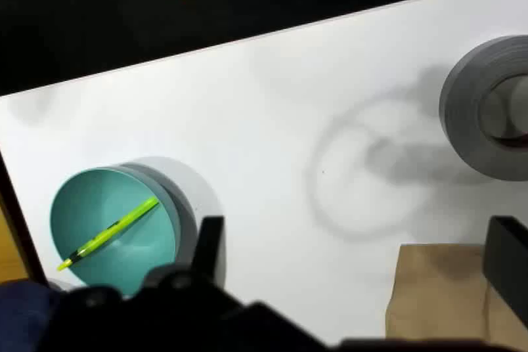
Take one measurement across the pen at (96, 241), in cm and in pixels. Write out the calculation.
Physical size ≈ 15.6 cm
Opposite edges: (58, 269), (156, 198)
Apparent size = √((156 − 58)² + (269 − 198)²) = 121 px
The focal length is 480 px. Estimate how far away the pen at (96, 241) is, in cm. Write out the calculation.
Depth = focal length × physical size ÷ apparent size = 480 × 15.6 ÷ 121 = 61.9 cm
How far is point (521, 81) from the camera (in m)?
0.527
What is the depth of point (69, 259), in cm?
62.5
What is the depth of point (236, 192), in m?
0.615
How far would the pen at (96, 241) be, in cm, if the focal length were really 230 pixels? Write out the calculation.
Depth = focal length × physical size ÷ apparent size = 230 × 15.6 ÷ 121 = 29.7 cm
